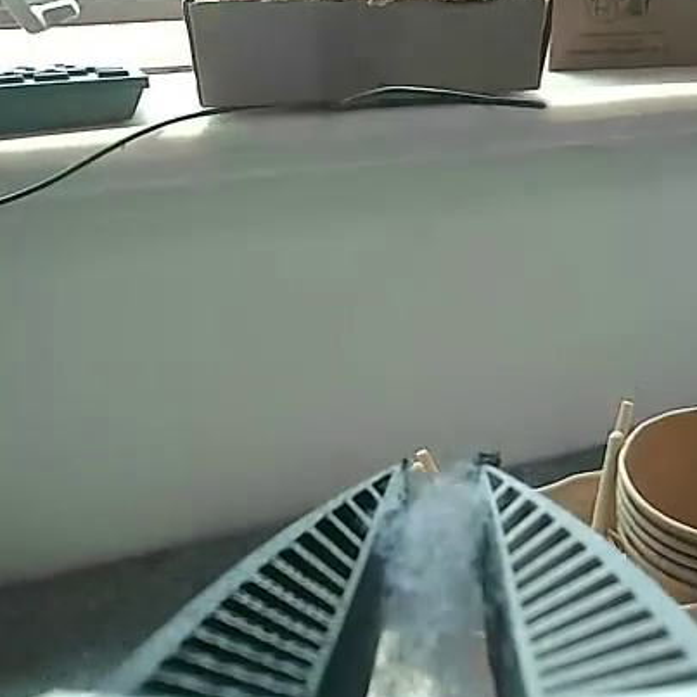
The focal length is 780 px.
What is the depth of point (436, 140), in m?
0.43
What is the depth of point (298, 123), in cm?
40.4
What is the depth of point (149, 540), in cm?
52.1
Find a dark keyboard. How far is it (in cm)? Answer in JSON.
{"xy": [11, 92], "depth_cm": 36.9}
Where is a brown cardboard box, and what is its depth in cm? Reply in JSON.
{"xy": [364, 35], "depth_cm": 39.5}
